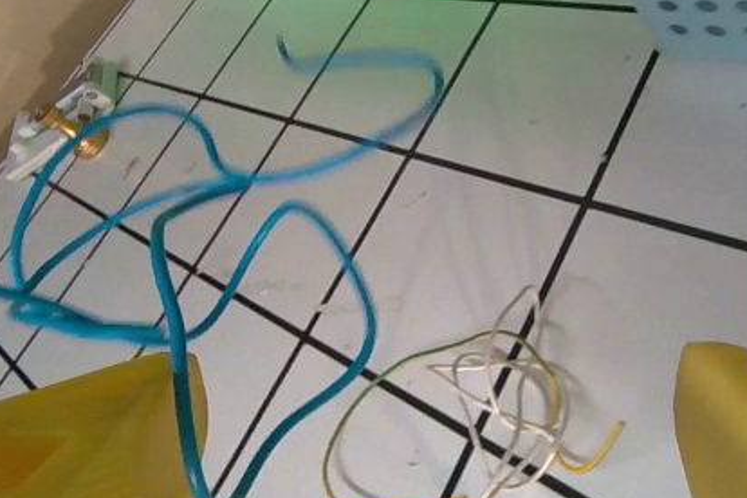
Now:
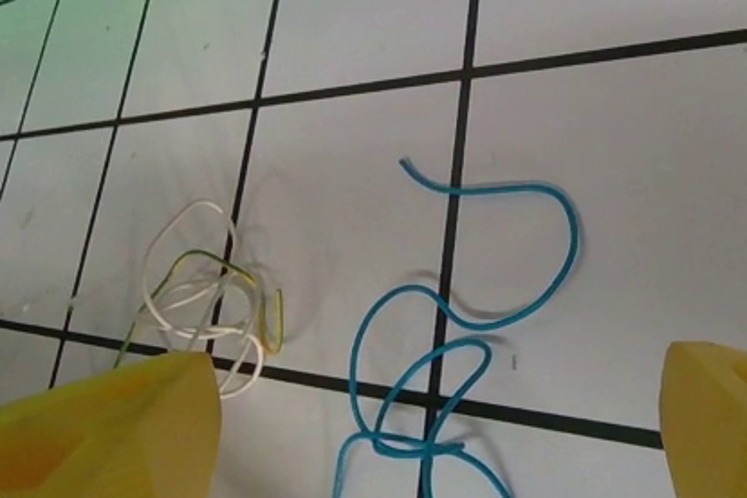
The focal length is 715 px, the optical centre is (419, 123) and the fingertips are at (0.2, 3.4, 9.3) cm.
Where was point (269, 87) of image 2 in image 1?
[604, 193]
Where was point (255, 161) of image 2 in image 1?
[571, 260]
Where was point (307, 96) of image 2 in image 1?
[651, 221]
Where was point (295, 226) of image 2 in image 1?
[612, 347]
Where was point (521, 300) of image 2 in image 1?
out of view
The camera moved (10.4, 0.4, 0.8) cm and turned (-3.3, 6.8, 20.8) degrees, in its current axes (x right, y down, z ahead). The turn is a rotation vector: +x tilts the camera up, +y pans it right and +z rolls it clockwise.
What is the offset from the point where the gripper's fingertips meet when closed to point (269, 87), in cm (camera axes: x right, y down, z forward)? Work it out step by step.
Match in image 1: (604, 193)
Lens distortion: small
Without the rotation = (604, 193) rotated by (3.3, -6.8, -20.8) degrees = (522, 98)
Parallax in x = 522 − 269 = 253 px
Pixels from centre = 522 − 419 = 103 px
Depth = (focal length × move right − pixels from centre × move ahead) / parallax = (715 × 10.4 − 103 × 0.8) / 253 = (7436 − 82.4) / 253 = 7353.6 / 253 = 29.1 cm
Right of the camera = (x − centre x) × depth / focal length = (269 − 419) × 29.1 / 715 = -6.1 cm
Down from the camera = (y − centre y) × depth / focal length = (87 − 123) × 29.1 / 715 = -1.5 cm
Offset = (right, down, depth) − fingertips = (-6.1, -1.5, 29.1) − (0.2, 3.4, 9.3) = (-6.3, -4.9, 19.8) cm
Would the fingertips close on that exact spot? no
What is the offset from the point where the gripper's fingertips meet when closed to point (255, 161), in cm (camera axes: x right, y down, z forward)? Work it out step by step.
Match in image 1: (571, 260)
Lens distortion: small
Without the rotation = (571, 260) rotated by (3.3, -6.8, -20.8) degrees = (515, 170)
Parallax in x = 515 − 255 = 260 px
Pixels from centre = 515 − 419 = 96 px
Depth = (focal length × move right − pixels from centre × move ahead) / parallax = (715 × 10.4 − 96 × 0.8) / 260 = (7436 − 76.8) / 260 = 7359.2 / 260 = 28.3 cm
Right of the camera = (x − centre x) × depth / focal length = (255 − 419) × 28.3 / 715 = -6.5 cm
Down from the camera = (y − centre y) × depth / focal length = (161 − 123) × 28.3 / 715 = 1.5 cm
Offset = (right, down, depth) − fingertips = (-6.5, 1.5, 28.3) − (0.2, 3.4, 9.3) = (-6.7, -1.9, 19.0) cm
Would the fingertips close on that exact spot? no
